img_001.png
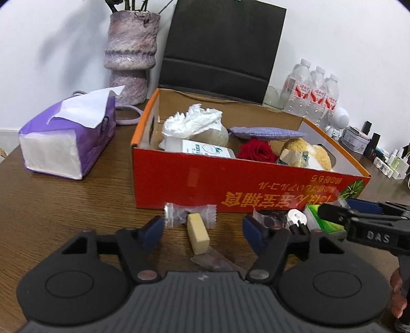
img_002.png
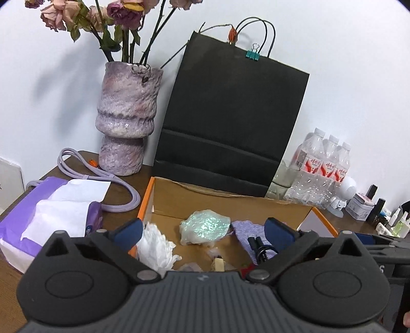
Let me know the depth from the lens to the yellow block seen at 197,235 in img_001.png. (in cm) 15.2 centimeters
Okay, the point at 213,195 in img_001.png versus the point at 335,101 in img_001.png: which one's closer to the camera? The point at 213,195 in img_001.png
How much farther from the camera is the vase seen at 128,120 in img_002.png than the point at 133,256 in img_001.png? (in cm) 27.1 centimeters
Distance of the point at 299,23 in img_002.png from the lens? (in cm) 34.9 centimeters
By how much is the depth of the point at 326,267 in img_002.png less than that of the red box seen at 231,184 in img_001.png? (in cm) 12.3 centimeters
